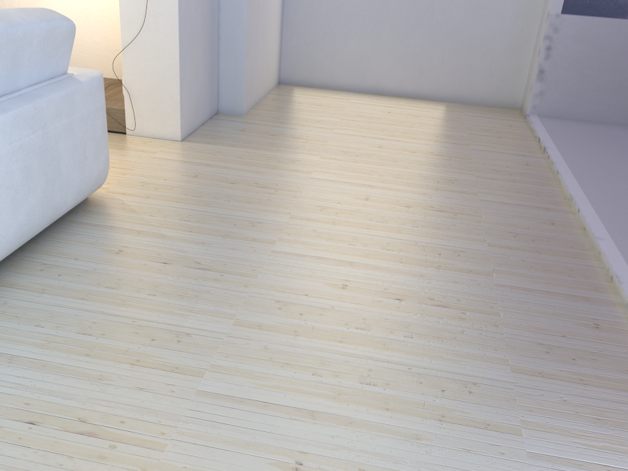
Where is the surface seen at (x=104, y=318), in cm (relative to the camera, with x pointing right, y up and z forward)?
(-69, -27, 202)

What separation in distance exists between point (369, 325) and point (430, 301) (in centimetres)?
30

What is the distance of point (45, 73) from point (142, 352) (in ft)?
4.21

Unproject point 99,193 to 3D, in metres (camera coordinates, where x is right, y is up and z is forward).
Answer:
(-1.03, 0.20, 2.94)

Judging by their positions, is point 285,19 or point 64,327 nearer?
point 64,327

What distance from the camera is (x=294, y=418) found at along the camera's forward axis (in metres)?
1.67

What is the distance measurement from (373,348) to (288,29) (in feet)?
12.6

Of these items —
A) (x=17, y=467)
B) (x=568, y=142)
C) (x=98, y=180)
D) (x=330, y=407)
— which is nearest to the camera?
(x=17, y=467)

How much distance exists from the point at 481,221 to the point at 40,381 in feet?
6.76

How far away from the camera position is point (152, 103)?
3.66m

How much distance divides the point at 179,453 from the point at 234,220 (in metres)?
1.39

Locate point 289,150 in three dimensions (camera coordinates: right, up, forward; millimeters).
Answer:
(-148, 509, 3729)

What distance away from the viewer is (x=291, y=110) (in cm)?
457

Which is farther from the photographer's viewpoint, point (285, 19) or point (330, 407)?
point (285, 19)

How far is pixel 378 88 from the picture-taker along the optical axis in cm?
528

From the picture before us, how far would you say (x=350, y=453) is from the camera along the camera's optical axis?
158 cm

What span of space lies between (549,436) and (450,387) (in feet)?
0.96

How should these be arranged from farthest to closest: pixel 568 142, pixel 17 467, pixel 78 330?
pixel 568 142
pixel 78 330
pixel 17 467

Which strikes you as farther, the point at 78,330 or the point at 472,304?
the point at 472,304

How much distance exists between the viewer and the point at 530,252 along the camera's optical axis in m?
2.71

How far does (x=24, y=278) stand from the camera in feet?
7.21

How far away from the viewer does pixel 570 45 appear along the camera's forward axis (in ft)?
15.1

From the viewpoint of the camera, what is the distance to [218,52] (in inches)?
165
